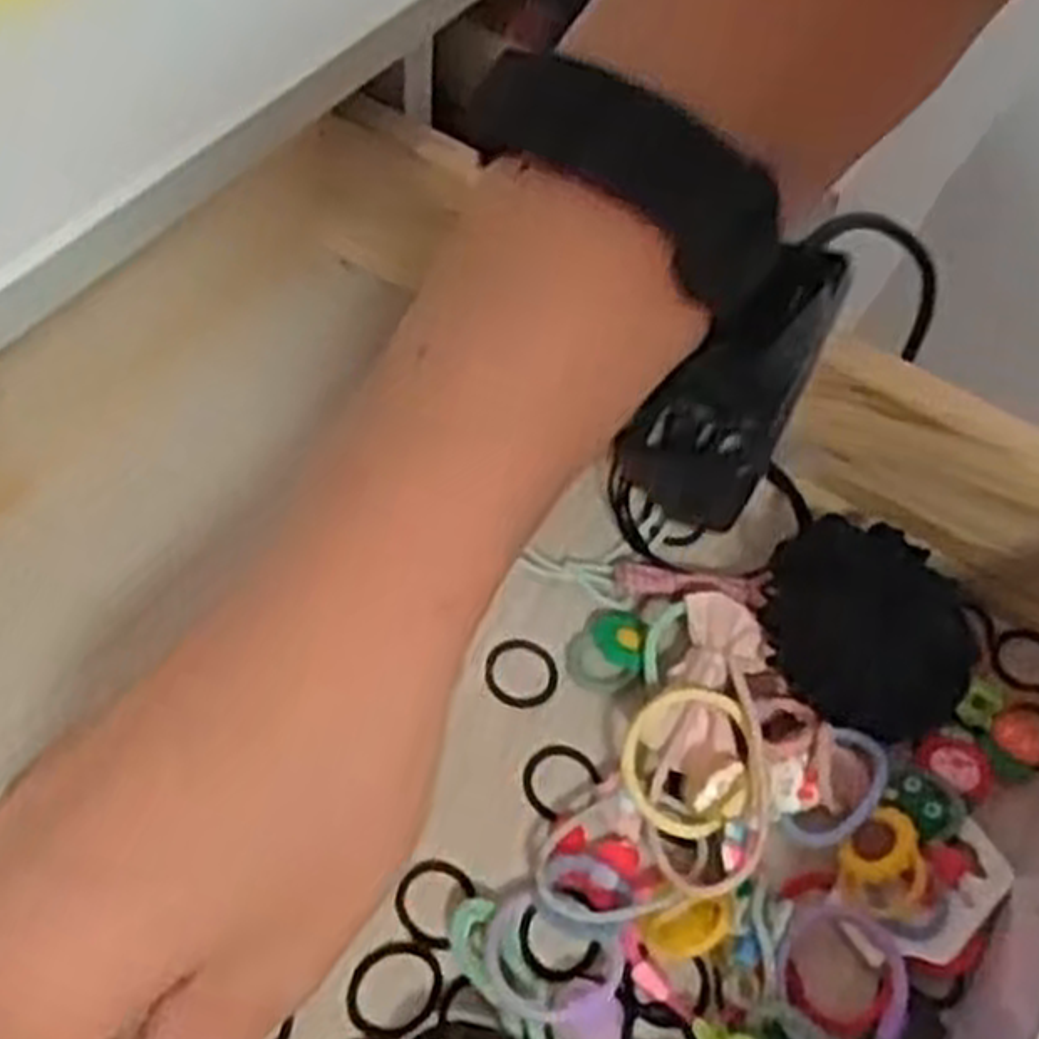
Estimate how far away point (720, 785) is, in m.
0.328
